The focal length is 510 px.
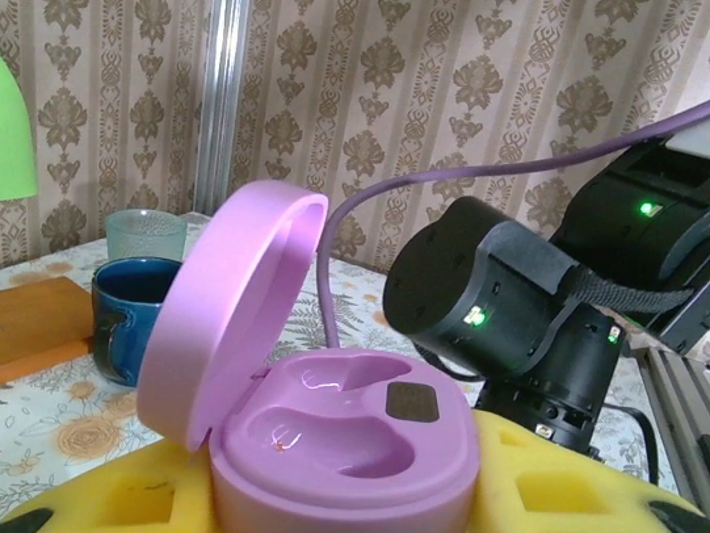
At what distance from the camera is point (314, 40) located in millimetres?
765

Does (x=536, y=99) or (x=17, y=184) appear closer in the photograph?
(x=17, y=184)

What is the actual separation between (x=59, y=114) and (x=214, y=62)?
0.290m

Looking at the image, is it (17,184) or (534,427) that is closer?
(534,427)

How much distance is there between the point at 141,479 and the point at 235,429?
0.014m

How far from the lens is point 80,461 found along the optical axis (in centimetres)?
34.2

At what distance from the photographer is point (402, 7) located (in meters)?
0.710

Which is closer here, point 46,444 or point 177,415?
point 177,415

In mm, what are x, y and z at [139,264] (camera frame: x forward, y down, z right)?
(450, -2, -193)

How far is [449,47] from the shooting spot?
2.310ft

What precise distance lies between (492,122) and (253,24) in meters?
0.401

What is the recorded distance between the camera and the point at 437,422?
0.076 meters

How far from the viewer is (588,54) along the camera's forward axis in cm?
65.1

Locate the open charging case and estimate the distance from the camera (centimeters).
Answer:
(335, 437), 7.5 centimeters

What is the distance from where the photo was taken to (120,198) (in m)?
0.718

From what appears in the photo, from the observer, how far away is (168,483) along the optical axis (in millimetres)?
68

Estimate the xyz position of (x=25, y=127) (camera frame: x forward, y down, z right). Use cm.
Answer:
(31.4, -8.8, -20.9)

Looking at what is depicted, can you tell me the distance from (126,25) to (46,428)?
507 millimetres
